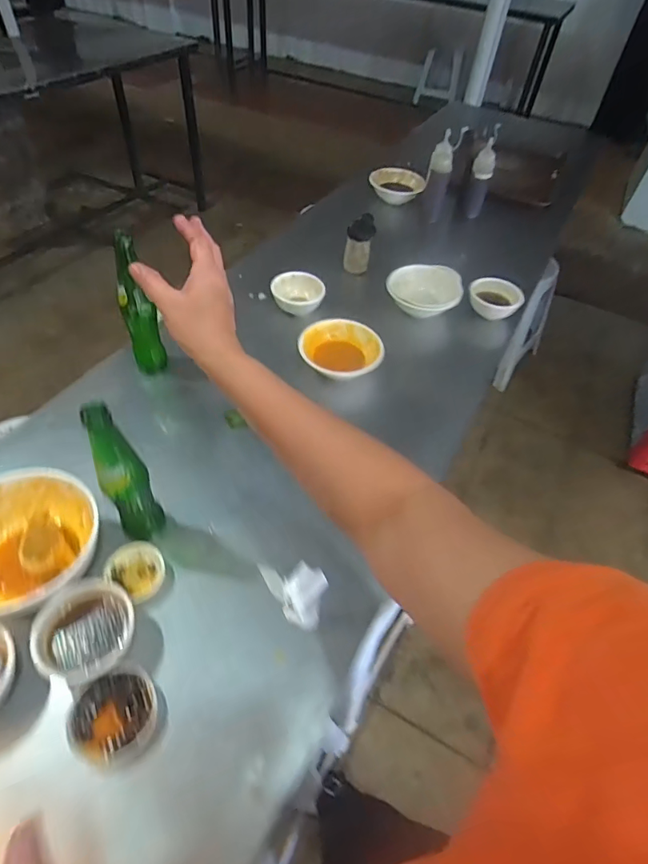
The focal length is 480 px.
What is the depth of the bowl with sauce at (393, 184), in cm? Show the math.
Edge pixels: (368, 182), (426, 182)
Actual span ≈ 15.9 cm
Apparent span = 426 - 368 = 58 px
Distance = focal length * actual span / apparent span = 480 * 15.9 / 58 = 131.6 cm
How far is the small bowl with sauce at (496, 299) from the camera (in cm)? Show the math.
Edge pixels: (468, 298), (524, 298)
Actual span ≈ 11.6 cm
Apparent span = 524 - 468 = 56 px
Distance = focal length * actual span / apparent span = 480 * 11.6 / 56 = 99.4 cm
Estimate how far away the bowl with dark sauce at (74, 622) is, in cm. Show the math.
Edge pixels: (82, 580), (82, 686)
Actual span ≈ 11.9 cm
Apparent span = 686 - 580 = 106 px
Distance = focal length * actual span / apparent span = 480 * 11.9 / 106 = 53.9 cm
